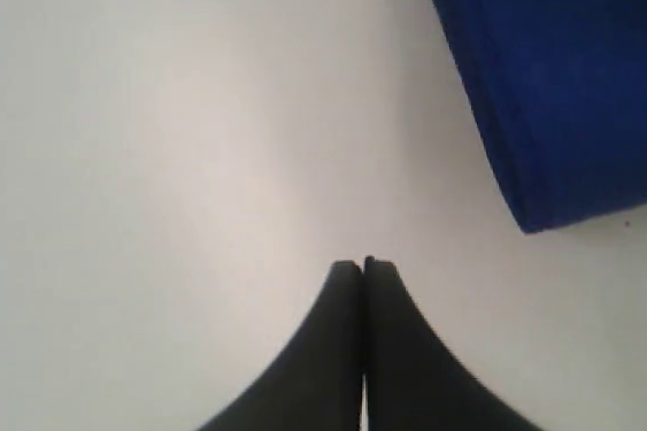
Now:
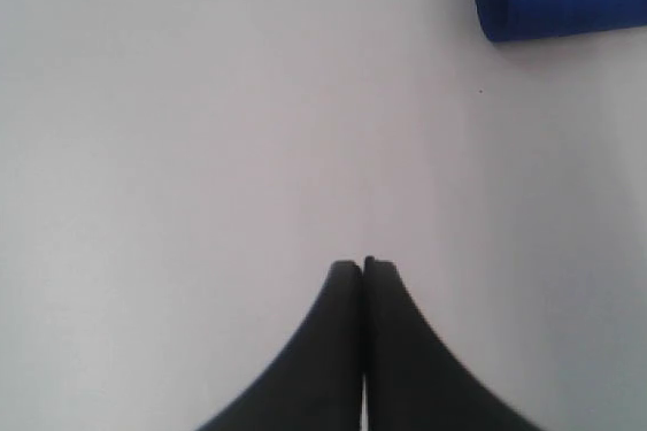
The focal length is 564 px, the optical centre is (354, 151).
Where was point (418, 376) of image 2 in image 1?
on the gripper
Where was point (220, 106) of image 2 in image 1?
[205, 276]
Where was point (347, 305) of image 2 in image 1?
on the gripper
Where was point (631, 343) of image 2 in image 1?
out of view
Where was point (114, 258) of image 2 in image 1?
out of view
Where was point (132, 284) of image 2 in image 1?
out of view
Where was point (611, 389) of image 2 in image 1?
out of view
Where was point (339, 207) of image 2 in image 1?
hidden
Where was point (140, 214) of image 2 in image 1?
out of view
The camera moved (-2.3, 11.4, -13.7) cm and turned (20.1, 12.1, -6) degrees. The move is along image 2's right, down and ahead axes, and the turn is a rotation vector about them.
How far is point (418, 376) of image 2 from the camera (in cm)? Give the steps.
Match in image 1: it moves with the camera, so can't triangulate
Depth by eye ≈ 7.5 cm
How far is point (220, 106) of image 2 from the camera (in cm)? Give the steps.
Match in image 1: (205, 276)
Lens distortion: small
With the camera's turn undone = (205, 276) rotated by (-20.1, -12.1, 6) degrees = (1, 508)
Disparity in y = 508 − 106 = 402 px
Pixels from centre = 508 − 151 = 357 px
Depth = (focal length × move down − pixels from centre × move ahead) / disparity = (564 × 11.4 − 357 × (-13.7)) / 402 = (6429.6 − (-4890.9)) / 402 = 11320.5 / 402 = 28.2 cm
